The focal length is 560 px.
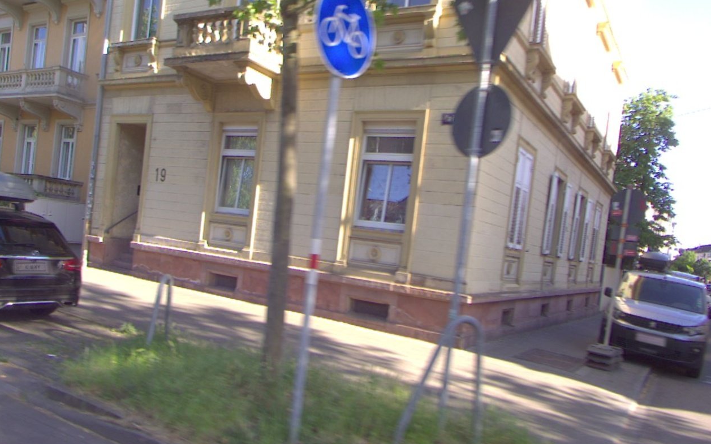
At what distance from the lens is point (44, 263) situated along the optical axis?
6.88 m

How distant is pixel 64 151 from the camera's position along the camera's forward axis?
21.7 meters

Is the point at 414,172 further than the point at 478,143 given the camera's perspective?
Yes

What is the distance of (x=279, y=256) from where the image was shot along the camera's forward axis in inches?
181

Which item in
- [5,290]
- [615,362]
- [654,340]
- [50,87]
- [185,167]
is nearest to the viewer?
[5,290]

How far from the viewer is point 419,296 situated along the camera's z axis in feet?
31.4

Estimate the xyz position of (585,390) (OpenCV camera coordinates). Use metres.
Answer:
(3.15, 2.23, 7.72)

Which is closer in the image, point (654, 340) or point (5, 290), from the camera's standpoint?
point (5, 290)

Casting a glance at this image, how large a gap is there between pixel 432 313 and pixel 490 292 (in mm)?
1348

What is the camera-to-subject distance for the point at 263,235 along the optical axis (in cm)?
1130

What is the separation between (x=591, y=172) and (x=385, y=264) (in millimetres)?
10765

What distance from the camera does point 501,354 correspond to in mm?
9166

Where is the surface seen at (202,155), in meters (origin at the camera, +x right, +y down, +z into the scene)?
(-3.40, -1.42, 12.26)

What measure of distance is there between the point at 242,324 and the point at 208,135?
5.07 metres

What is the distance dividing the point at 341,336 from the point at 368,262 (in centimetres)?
181

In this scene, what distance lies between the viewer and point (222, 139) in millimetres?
12215

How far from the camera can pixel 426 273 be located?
378 inches

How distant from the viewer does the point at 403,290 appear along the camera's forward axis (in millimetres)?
9618

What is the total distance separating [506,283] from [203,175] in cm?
676

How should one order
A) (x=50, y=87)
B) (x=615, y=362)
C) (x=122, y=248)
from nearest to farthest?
(x=615, y=362)
(x=122, y=248)
(x=50, y=87)

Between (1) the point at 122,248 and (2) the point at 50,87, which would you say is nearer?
(1) the point at 122,248

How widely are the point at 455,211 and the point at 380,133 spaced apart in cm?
209

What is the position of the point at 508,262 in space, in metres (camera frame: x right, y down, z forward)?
(3.10, 0.81, 11.48)
